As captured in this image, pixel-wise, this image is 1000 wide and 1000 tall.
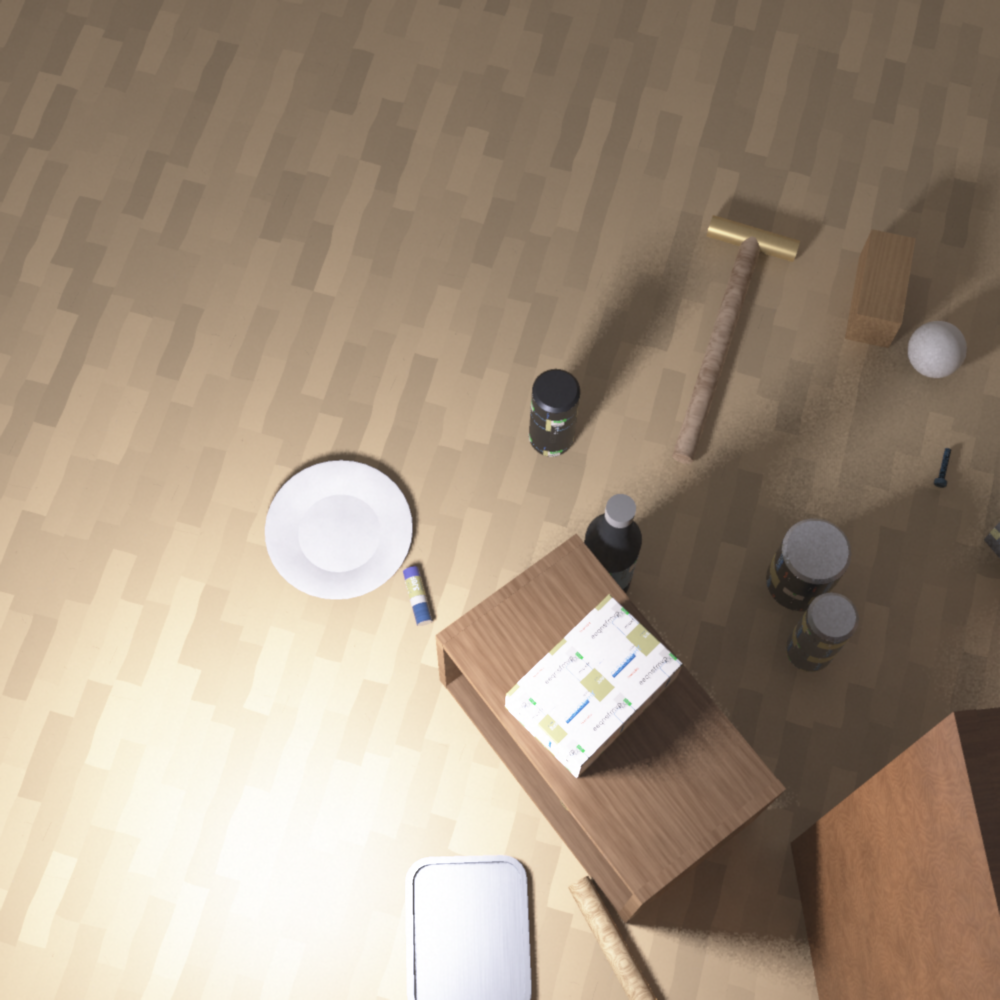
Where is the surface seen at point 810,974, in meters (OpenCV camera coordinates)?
(0.322, 0.492, 1.635)

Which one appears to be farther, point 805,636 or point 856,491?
point 856,491

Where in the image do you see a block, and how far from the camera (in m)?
(880,288), 1.845 m

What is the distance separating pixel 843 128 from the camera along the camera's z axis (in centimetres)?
199.8

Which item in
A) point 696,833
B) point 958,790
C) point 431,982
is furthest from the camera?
point 431,982

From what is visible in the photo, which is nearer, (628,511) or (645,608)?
(628,511)

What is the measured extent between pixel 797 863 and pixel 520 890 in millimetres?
292

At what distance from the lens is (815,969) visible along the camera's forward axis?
1.627m

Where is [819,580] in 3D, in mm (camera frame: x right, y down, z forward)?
(338, 85, 1672)

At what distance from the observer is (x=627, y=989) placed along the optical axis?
1608mm

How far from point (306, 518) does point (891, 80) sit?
37.03 inches

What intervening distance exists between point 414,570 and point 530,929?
40.8 centimetres

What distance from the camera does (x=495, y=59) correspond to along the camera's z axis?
2028 millimetres

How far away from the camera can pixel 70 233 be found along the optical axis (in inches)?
76.04

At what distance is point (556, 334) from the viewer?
1.891 m

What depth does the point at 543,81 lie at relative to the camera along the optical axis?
2.017 metres

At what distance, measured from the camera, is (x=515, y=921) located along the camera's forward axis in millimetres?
1648

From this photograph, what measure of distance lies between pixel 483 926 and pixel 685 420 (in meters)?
0.614
